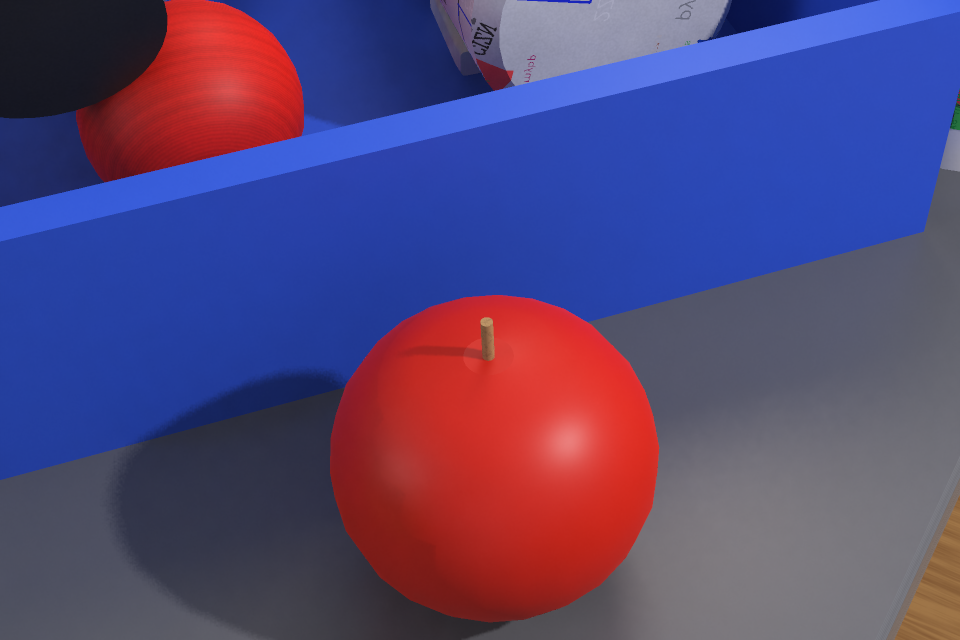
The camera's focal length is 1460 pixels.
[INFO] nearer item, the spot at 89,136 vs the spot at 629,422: The spot at 629,422
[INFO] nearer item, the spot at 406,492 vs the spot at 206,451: The spot at 406,492
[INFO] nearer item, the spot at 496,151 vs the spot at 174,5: The spot at 496,151
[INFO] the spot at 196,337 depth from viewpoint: 0.349 m
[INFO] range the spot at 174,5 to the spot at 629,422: 0.177 m
